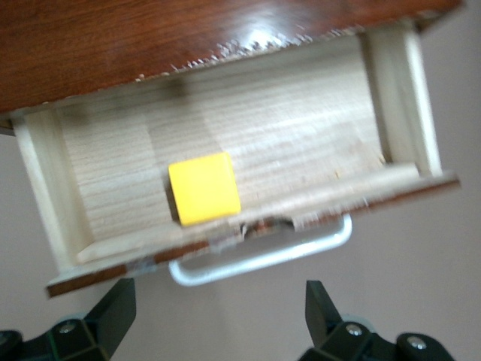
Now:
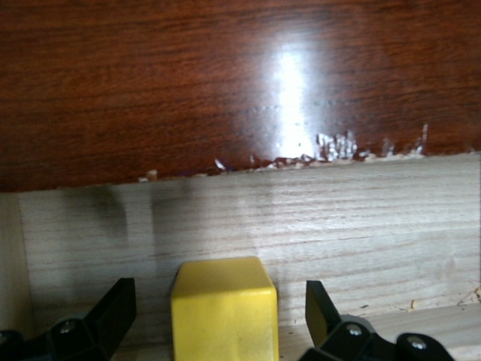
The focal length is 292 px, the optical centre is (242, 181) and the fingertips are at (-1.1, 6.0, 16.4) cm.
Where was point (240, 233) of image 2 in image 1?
[210, 140]
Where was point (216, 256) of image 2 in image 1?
[196, 157]
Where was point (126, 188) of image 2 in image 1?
[131, 122]
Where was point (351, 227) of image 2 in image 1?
[283, 125]
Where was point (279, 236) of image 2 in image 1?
[236, 139]
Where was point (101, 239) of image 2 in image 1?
[120, 158]
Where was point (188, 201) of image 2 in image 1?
[171, 125]
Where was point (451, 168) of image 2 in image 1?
[343, 71]
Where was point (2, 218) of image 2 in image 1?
[59, 148]
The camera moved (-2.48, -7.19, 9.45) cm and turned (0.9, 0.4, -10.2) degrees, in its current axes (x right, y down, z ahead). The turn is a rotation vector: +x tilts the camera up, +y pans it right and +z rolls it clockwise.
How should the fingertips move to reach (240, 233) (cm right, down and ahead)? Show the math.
In image 1: (210, 140)
Lens distortion: small
Without the rotation = (210, 140) rotated by (-0.9, -0.4, 10.2) degrees = (215, 139)
Disparity in y = 139 - 233 = -94 px
Pixels from centre = 139 - 181 = -42 px
Depth = (focal length * move down - pixels from centre * move ahead) / disparity = (292 * (-7.19) - (-42) * 9.45) / (-94) = (-2099.48 - (-396.9)) / (-94) = -1702.58 / (-94) = 18.1 cm
Right of the camera = (x - centre x) * depth / focal length = (240 - 242) * 18.1 / 292 = -0.1 cm
Down from the camera = (y - centre y) * depth / focal length = (233 - 181) * 18.1 / 292 = 3.2 cm
Offset = (right, down, depth) - fingertips = (-0.1, 3.2, 18.1) - (-1.1, 6.0, 16.4) = (1.0, -2.8, 1.7) cm
Would the fingertips close on that exact spot? no
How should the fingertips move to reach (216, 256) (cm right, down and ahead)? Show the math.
In image 1: (196, 157)
Lens distortion: small
Without the rotation = (196, 157) rotated by (-0.9, -0.4, 10.2) degrees = (199, 154)
Disparity in y = 154 - 256 = -102 px
Pixels from centre = 154 - 181 = -27 px
Depth = (focal length * move down - pixels from centre * move ahead) / disparity = (292 * (-7.19) - (-27) * 9.45) / (-102) = (-2099.48 - (-255.15)) / (-102) = -1844.33 / (-102) = 18.1 cm
Right of the camera = (x - centre x) * depth / focal length = (216 - 242) * 18.1 / 292 = -1.6 cm
Down from the camera = (y - centre y) * depth / focal length = (256 - 181) * 18.1 / 292 = 4.6 cm
Offset = (right, down, depth) - fingertips = (-1.6, 4.6, 18.1) - (-1.1, 6.0, 16.4) = (-0.5, -1.4, 1.7) cm
Would the fingertips close on that exact spot? no
